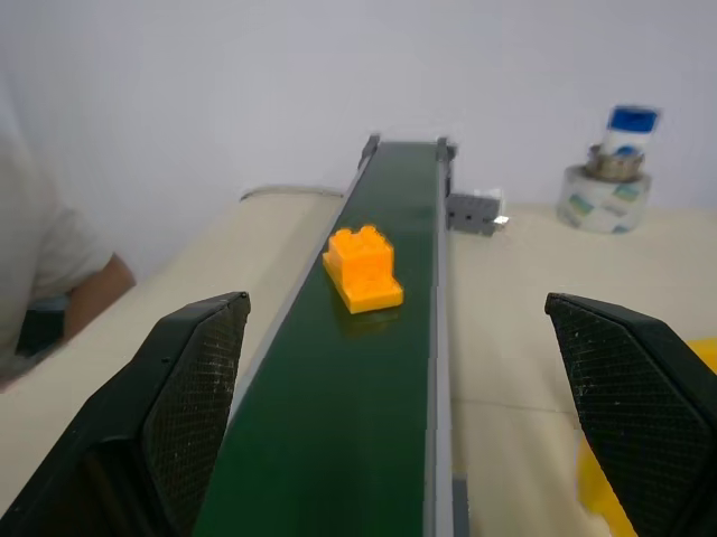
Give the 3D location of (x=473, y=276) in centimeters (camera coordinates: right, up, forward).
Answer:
(10.9, -0.7, 42.7)

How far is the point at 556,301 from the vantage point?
0.339 feet

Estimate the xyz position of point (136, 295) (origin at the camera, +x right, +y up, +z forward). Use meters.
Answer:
(-0.215, -0.026, 0.424)

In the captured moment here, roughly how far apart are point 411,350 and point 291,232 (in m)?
0.345

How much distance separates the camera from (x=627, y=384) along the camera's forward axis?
74mm

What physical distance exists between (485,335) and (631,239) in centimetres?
27.9

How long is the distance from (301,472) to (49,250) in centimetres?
55.3

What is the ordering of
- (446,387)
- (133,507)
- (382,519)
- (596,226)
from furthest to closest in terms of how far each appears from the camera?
(596,226) > (446,387) > (382,519) > (133,507)

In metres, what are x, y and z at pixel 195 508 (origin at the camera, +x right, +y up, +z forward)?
(-0.026, -0.039, 0.070)

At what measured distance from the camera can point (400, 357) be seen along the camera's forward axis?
21.0 centimetres

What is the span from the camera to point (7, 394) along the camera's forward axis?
0.292 meters

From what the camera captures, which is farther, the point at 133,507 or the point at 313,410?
the point at 313,410

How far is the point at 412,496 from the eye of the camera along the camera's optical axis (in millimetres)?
144

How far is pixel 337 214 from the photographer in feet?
1.244

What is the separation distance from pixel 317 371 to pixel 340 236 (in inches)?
3.37

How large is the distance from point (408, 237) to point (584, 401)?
0.822 ft

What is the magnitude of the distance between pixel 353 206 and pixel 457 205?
0.181 meters

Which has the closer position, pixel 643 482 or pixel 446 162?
pixel 643 482

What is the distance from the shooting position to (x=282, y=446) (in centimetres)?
16.4

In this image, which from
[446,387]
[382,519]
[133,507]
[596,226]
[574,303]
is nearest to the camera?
[133,507]

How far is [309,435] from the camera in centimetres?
16.9

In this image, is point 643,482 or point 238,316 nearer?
point 643,482

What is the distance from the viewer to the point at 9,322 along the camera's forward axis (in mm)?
508
